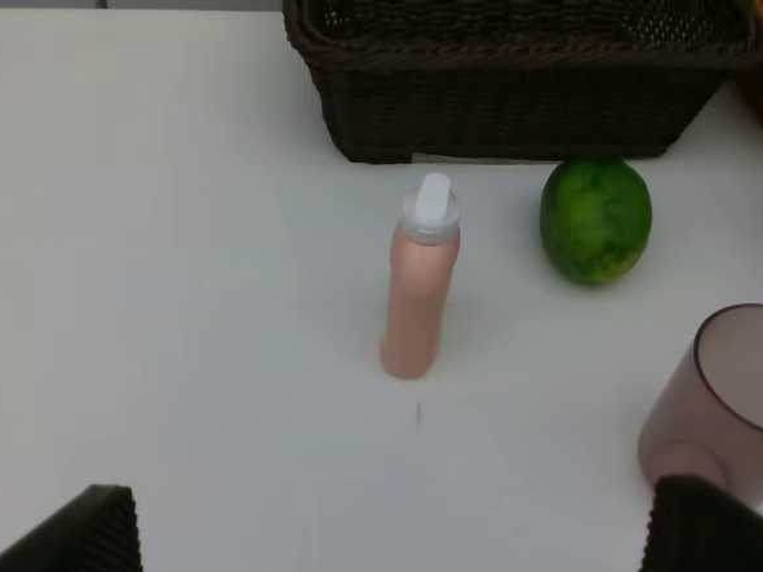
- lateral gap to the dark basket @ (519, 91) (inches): right by 3.5
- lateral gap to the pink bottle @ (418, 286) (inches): right by 0.8
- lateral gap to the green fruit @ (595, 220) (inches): right by 4.9
